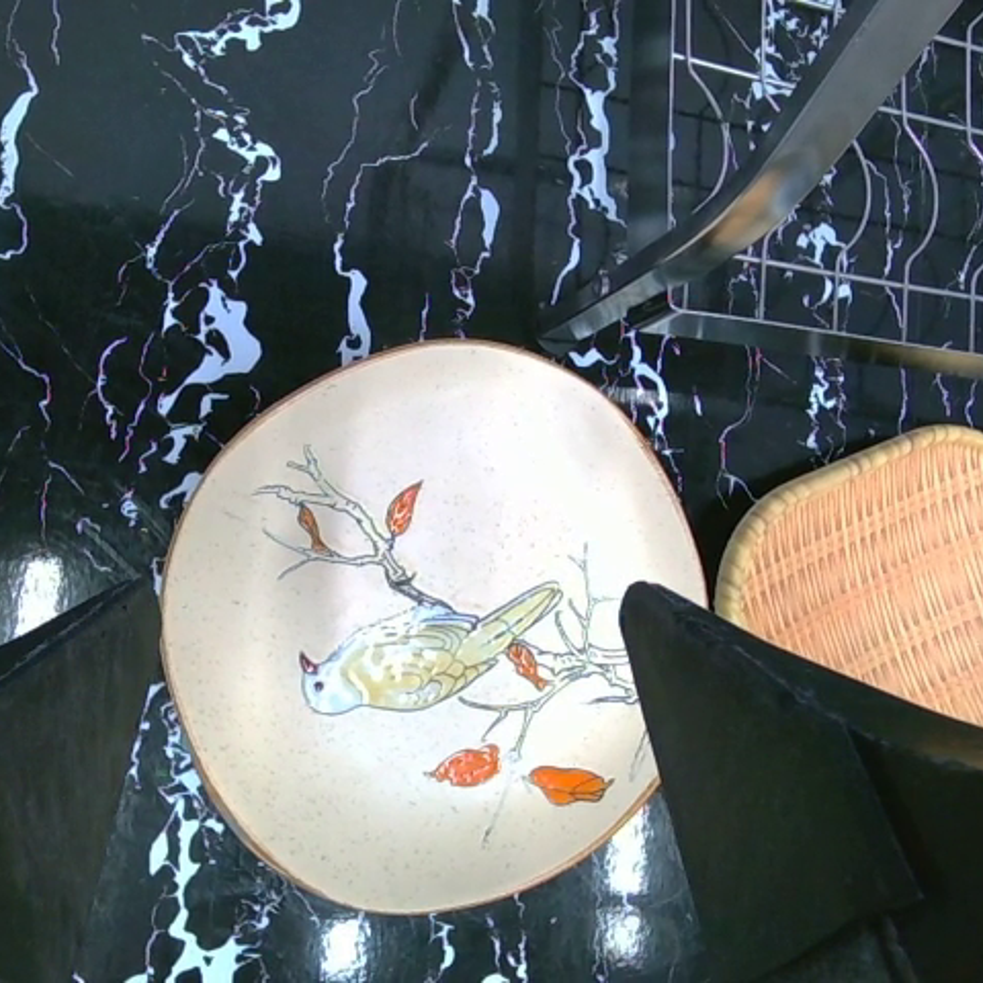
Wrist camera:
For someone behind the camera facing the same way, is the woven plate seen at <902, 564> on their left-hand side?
no
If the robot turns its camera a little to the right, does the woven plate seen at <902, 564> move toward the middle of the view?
yes
